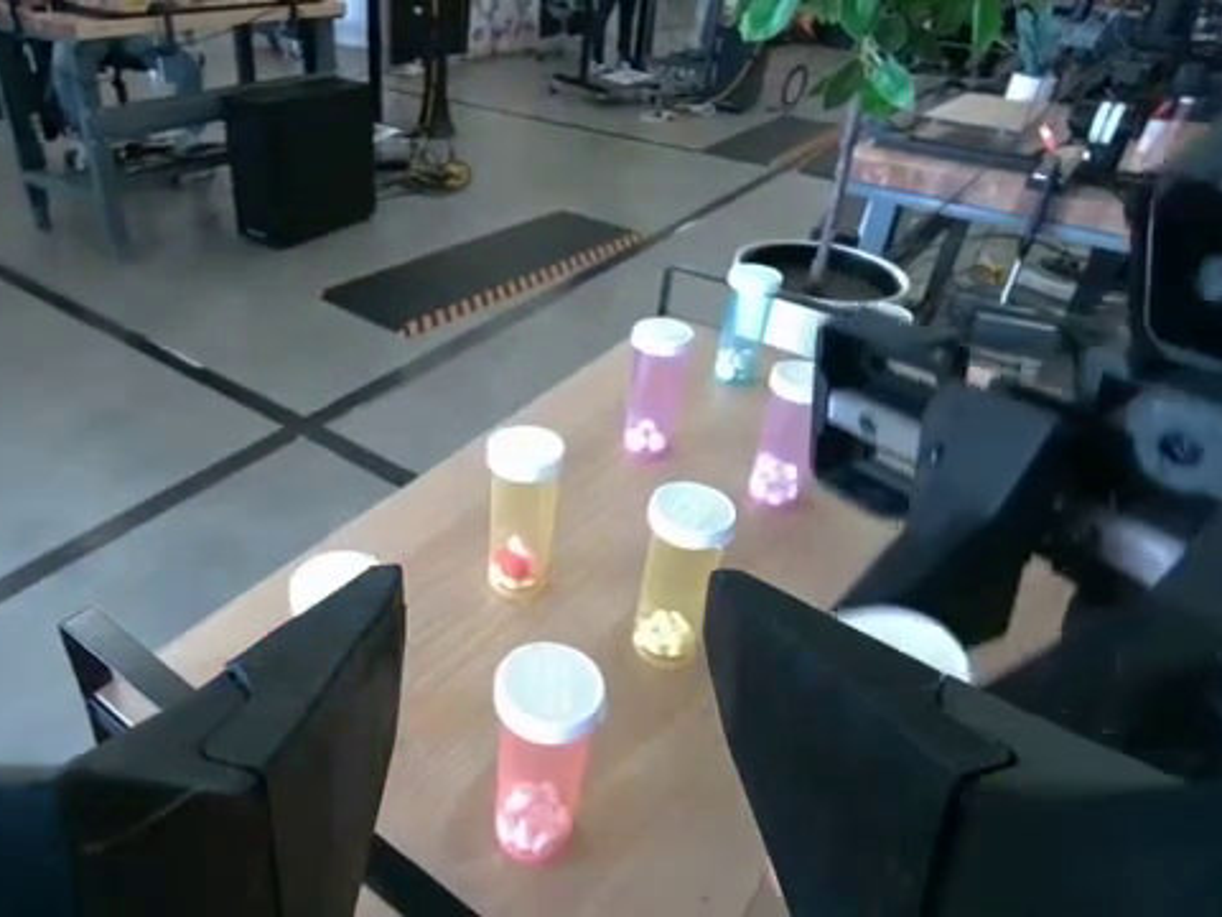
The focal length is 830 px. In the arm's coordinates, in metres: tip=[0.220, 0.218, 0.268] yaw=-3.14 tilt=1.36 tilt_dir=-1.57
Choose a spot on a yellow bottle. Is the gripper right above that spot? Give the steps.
Yellow bottle: pixel (691, 510)
Spot straight below the gripper: below the picture
Offset right in the picture ≈ 0.051 m
Offset up in the picture ≈ 0.127 m
Picture right, in the arm's axes = (cos(yaw), sin(yaw)) = (cos(-3.14), sin(-3.14)) = (-1.000, -0.002)
Picture up, in the arm's axes = (-sin(yaw), cos(yaw)) = (0.002, -1.000)
Move = offset right · picture right + offset up · picture up = 0.051 · (-1.000, -0.002) + 0.127 · (0.002, -1.000) = (-0.051, -0.127) m
Goal = tip + move = (0.220, 0.218) + (-0.051, -0.127) = (0.169, 0.091) m
Distance to move = √((-0.051)² + (-0.127)²) = 0.137 m
Lined up (within 0.02 m)? 0.137 ≥ 0.02, so no
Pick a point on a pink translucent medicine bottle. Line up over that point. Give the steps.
Pink translucent medicine bottle: pixel (551, 678)
Spot straight below the gripper: below the picture
Offset right in the picture ≈ 0.005 m
Offset up in the picture ≈ 0.058 m
Picture right, in the arm's axes = (cos(yaw), sin(yaw)) = (cos(-3.14), sin(-3.14)) = (-1.000, -0.002)
Picture up, in the arm's axes = (-sin(yaw), cos(yaw)) = (0.002, -1.000)
Move = offset right · picture right + offset up · picture up = 0.005 · (-1.000, -0.002) + 0.058 · (0.002, -1.000) = (-0.005, -0.058) m
Goal = tip + move = (0.220, 0.218) + (-0.005, -0.058) = (0.215, 0.160) m
Distance to move = √((-0.005)² + (-0.058)²) = 0.058 m
Lined up already (within 0.02 m)? 0.058 ≥ 0.02, so no
